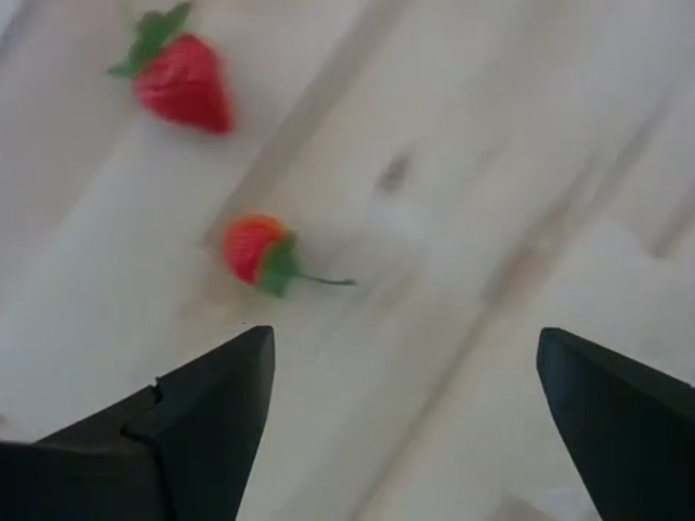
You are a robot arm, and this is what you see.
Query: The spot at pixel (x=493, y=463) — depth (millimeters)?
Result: About 212 millimetres
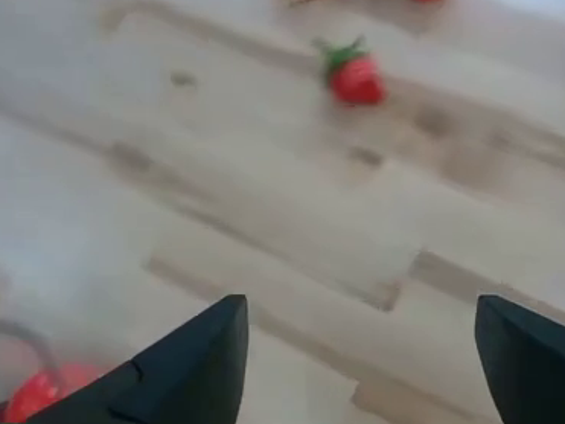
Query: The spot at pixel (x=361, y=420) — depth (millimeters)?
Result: About 277 millimetres
